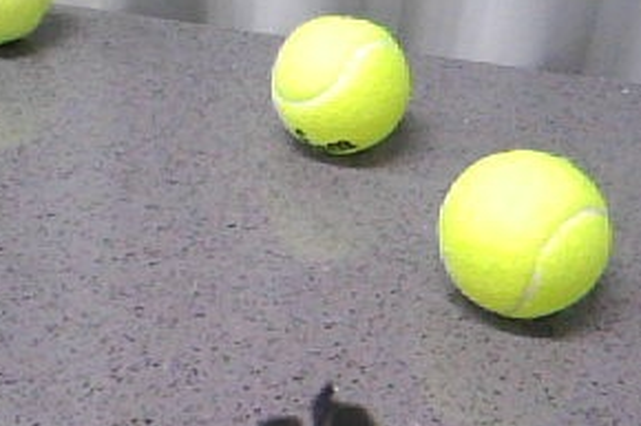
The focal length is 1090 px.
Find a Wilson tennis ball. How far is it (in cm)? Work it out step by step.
Position in the image: (339, 67)
Endpoints: (272, 84), (410, 84)
Span in pixels = 410 - 272 = 138 px
Physical span: about 6.6 cm
Depth = focal length * physical span / span in pixels = 1090 * 6.6 / 138 = 52.1 cm
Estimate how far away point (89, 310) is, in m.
0.418
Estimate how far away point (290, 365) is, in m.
0.402
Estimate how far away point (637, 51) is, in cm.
67.3
